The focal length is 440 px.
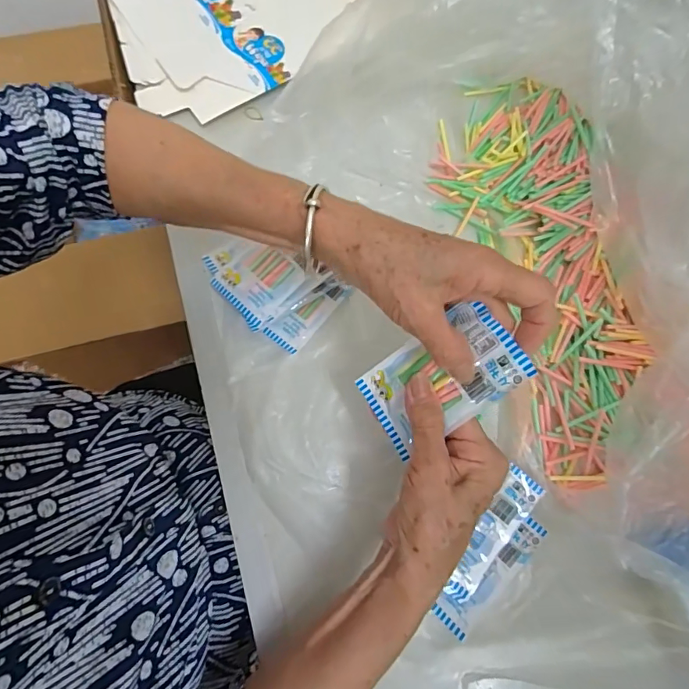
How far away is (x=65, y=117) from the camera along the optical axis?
0.821ft

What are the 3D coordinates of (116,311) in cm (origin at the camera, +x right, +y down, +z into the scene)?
(-27.5, -4.0, 52.8)

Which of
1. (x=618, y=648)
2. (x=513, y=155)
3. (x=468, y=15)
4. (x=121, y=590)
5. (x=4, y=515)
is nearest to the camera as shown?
(x=4, y=515)

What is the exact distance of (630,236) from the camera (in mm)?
334

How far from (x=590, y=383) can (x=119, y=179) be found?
1.289ft

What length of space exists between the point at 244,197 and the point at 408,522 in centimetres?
20.9

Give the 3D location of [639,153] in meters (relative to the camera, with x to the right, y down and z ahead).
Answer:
(0.214, -0.138, 0.316)

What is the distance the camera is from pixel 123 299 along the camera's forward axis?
53.0 centimetres

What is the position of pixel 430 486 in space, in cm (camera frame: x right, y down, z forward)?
(4.9, 8.1, 24.9)

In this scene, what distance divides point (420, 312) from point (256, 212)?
11.1 centimetres

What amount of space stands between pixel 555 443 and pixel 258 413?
9.92 inches

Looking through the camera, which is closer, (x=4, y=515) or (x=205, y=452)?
(x=4, y=515)

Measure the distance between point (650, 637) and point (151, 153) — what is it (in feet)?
1.453

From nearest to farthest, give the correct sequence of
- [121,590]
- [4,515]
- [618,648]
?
1. [4,515]
2. [121,590]
3. [618,648]

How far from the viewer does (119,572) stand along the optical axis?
23.8 centimetres

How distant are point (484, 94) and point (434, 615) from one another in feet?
1.717

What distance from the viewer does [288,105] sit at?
375 millimetres

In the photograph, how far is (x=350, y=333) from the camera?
1.296ft

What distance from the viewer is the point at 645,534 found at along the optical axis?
0.292 m

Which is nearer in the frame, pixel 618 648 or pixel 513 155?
pixel 618 648

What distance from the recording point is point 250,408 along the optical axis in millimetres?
371

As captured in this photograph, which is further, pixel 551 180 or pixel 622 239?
pixel 551 180

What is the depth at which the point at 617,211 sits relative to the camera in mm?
335
